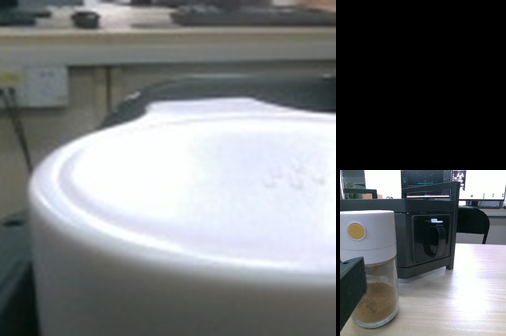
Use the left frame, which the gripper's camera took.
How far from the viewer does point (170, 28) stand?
1516mm

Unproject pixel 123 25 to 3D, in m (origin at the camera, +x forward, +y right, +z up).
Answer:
(1.557, -0.102, 0.334)

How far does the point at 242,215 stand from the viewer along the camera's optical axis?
6.5cm

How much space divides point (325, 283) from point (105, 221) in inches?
0.87

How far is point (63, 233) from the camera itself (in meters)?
0.065

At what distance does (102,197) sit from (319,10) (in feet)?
5.770

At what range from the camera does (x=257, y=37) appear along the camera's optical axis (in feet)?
4.952

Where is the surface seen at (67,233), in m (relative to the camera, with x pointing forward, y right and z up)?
(0.064, -0.010, -0.007)

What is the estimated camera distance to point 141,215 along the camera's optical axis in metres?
0.065

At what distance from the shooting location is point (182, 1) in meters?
1.817

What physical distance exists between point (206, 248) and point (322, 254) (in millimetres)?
10

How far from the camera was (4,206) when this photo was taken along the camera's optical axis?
4.853ft

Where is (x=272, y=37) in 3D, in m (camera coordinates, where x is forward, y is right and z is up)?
(1.519, 0.245, 0.303)

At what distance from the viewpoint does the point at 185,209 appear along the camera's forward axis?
0.217 ft

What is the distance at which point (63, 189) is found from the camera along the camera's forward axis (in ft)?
0.236

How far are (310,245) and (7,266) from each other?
41 mm
